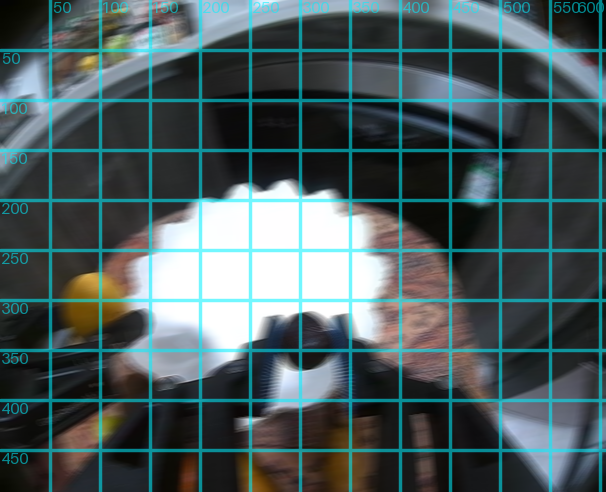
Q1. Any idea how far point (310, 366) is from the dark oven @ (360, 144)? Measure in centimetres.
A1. ~34.0 centimetres

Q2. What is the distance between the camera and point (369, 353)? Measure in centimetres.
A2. ~8.4 centimetres

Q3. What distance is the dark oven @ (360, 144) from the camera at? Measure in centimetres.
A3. ~33.5 centimetres

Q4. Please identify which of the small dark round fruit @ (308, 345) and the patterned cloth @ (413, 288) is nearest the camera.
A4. The small dark round fruit

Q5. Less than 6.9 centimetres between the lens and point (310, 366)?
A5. No

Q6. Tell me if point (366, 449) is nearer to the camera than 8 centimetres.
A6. No

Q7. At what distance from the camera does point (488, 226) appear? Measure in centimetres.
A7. ~29.1 centimetres

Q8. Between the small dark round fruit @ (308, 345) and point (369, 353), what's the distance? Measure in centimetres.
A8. ~3.2 centimetres

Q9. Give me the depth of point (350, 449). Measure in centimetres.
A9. ~14.2 centimetres

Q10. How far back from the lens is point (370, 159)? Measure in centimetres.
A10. ~34.7 centimetres

